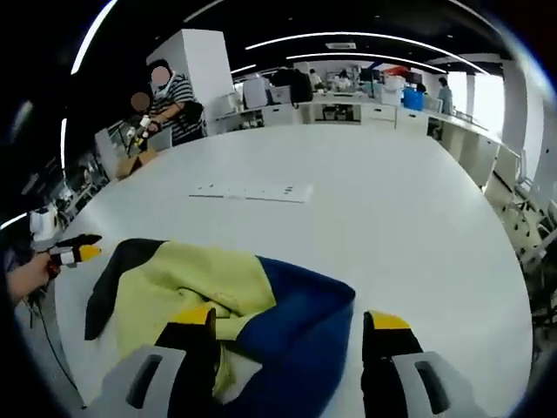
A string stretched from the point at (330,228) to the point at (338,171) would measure eighteen centimetres.
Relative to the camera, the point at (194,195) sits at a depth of forty-one centimetres.
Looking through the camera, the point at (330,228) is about twenty-six centimetres away.
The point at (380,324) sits eight centimetres from the camera.
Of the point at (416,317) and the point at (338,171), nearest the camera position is the point at (416,317).
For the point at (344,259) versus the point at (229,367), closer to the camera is the point at (229,367).
